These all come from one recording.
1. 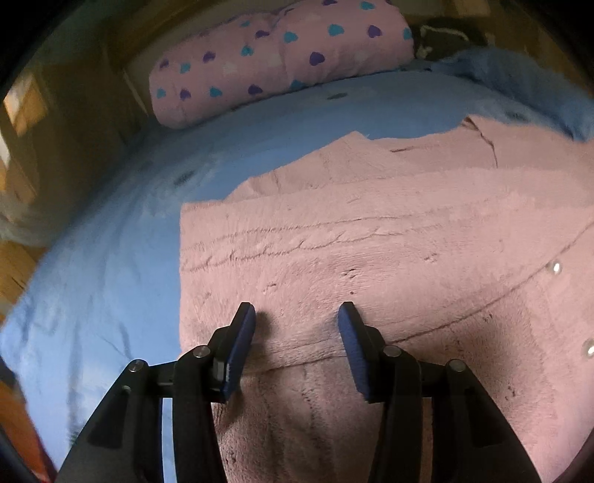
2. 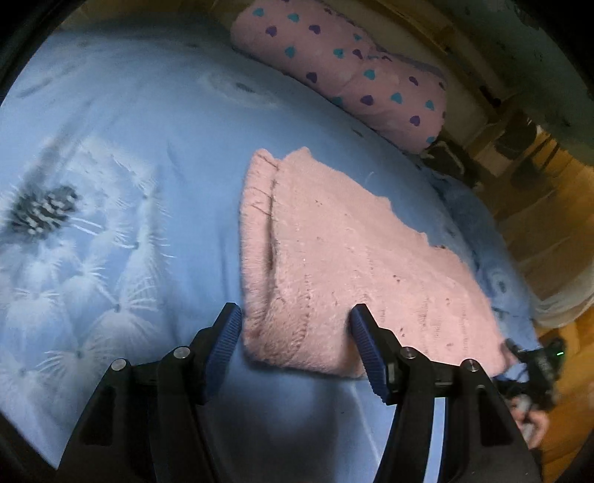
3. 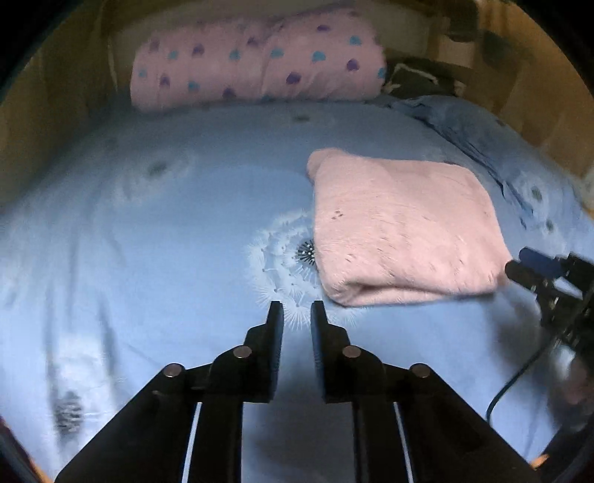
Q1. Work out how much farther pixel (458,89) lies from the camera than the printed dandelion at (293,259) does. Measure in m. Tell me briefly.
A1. Pixel (458,89) is farther by 0.477 metres.

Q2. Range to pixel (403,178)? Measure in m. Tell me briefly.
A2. Somewhere near 0.238 metres.

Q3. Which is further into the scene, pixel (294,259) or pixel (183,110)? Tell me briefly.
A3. Pixel (183,110) is further.

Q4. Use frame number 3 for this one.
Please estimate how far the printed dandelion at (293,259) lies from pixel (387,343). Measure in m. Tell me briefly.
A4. Looks like 0.117 metres.

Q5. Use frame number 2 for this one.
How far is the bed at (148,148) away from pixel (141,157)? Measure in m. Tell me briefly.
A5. 0.015 metres or so.

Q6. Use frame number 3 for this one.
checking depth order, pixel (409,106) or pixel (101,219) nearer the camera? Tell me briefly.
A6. pixel (101,219)

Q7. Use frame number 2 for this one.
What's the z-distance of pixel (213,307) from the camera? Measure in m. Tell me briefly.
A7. Roughly 0.110 metres from the viewpoint.

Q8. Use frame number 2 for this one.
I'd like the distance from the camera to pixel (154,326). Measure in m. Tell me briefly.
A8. About 0.086 metres from the camera.

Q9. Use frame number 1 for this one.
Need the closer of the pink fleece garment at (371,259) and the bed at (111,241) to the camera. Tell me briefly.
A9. The pink fleece garment is closer to the camera.

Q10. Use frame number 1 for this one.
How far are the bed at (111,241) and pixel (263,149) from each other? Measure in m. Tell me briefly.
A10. It comes to 0.296 metres.

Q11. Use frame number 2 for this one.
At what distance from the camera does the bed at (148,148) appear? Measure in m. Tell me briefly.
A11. Close to 0.146 metres.

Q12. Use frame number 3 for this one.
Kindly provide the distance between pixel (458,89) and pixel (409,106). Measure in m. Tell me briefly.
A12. I get 0.513 metres.

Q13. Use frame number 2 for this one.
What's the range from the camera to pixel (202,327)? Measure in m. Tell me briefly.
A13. Somewhere near 0.100 metres.

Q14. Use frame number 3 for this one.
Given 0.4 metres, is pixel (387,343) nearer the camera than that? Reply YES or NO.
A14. YES

